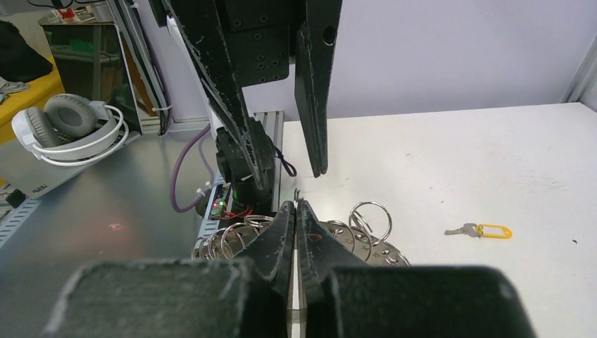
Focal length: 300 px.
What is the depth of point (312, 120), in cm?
17.7
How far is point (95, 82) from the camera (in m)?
0.721
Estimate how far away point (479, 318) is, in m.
0.029
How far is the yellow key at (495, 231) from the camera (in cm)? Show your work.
Actual span ≈ 5.1 cm
Edge pixels: (476, 229), (511, 233)
Span in the image = √((511 − 476)² + (233 − 229)²) = 35 px
Distance = focal length × actual span / span in the image = 300 × 5.1 / 35 = 43.7 cm
